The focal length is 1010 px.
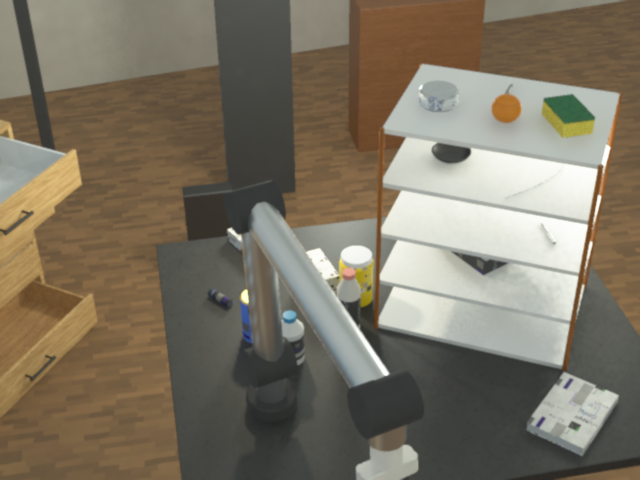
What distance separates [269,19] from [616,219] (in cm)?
160.1

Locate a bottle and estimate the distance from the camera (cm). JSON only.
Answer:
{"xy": [350, 294], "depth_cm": 231.7}

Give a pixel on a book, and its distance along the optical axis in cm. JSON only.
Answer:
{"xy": [572, 413], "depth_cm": 214.0}

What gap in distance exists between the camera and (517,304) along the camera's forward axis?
2.24 meters

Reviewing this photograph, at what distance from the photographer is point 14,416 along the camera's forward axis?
3.22 meters

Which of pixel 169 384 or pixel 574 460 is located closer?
pixel 574 460

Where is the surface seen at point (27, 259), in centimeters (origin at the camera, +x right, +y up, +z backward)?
(-100.8, -6.7, -347.2)

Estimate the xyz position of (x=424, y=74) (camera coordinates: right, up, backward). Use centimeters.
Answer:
(23.7, 37.5, -228.2)

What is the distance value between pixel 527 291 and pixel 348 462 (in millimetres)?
575

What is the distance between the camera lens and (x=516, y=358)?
7.579 ft

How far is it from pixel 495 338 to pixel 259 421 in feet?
1.95

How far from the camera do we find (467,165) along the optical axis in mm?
2216

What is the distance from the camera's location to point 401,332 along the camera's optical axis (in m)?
2.39

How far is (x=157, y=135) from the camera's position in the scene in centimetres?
465.5

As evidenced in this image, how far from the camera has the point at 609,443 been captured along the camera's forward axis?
2099mm

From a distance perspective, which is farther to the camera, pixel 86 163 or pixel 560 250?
pixel 86 163

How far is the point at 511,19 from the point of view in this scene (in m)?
5.66

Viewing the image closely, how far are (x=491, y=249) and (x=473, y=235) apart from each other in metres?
0.06

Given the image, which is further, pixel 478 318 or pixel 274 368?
pixel 478 318
